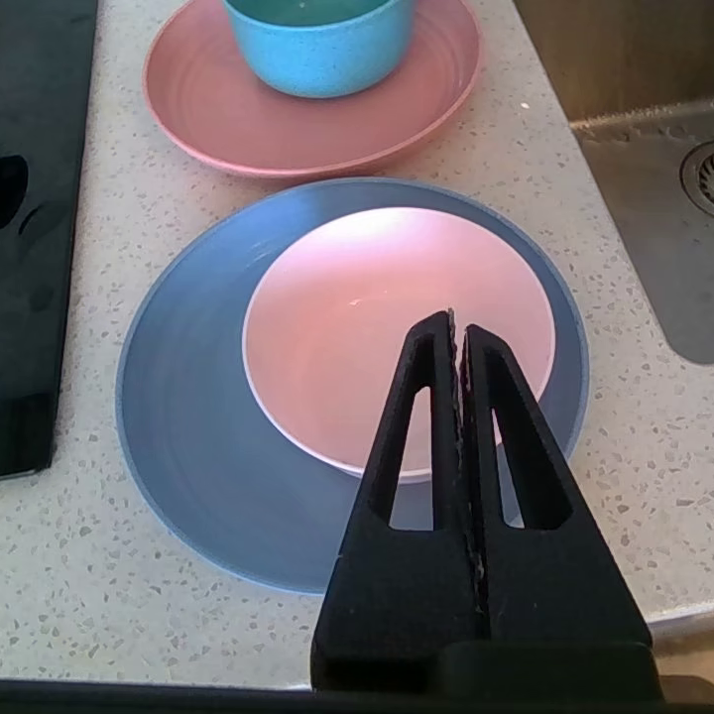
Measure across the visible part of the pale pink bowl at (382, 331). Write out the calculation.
Actual span ≈ 11.9 cm
Opposite edges: (251, 387), (530, 269)
Span in the image = √((530 - 251)² + (387 - 269)²) = 303 px
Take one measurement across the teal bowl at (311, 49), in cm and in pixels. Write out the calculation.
Actual span ≈ 9.4 cm
Opposite edges: (239, 49), (407, 49)
Span in the image = 407 - 239 = 168 px
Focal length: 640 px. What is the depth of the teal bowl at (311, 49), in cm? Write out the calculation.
Distance = focal length · actual span / span in the image = 640 · 9.4 / 168 = 35.8 cm
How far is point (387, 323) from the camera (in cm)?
29.0
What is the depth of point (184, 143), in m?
0.33
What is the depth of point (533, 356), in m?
0.24
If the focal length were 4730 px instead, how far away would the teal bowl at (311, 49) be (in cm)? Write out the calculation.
Distance = focal length · actual span / span in the image = 4730 · 9.4 / 168 = 264.7 cm
